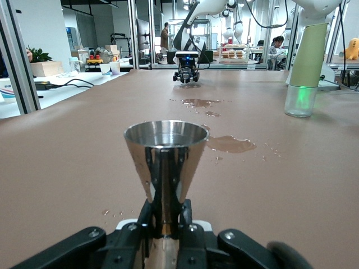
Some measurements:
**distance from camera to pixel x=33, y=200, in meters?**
approximately 0.290 m

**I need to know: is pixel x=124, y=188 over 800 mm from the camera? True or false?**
false

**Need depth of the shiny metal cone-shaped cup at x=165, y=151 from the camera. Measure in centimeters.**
approximately 10.2 cm

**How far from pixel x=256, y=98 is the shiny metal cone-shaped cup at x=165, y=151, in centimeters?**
approximately 80.2 cm

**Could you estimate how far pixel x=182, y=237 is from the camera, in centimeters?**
approximately 11.1 cm

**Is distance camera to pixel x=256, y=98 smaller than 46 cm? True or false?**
false

